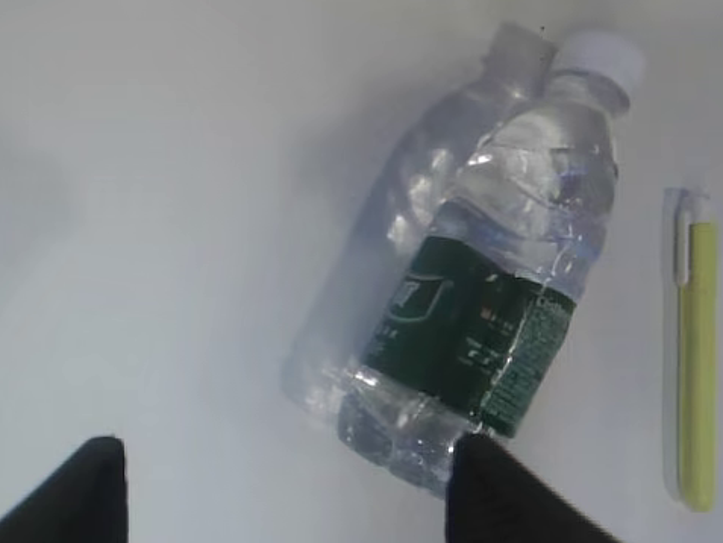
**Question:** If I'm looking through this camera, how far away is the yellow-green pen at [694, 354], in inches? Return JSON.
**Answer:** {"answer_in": 12.1}

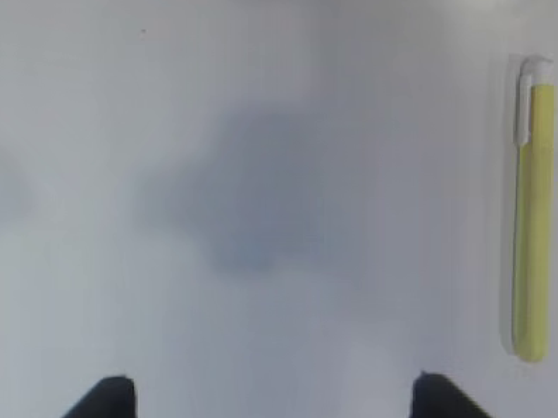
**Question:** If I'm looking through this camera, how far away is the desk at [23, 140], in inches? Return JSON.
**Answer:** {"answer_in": 9.9}

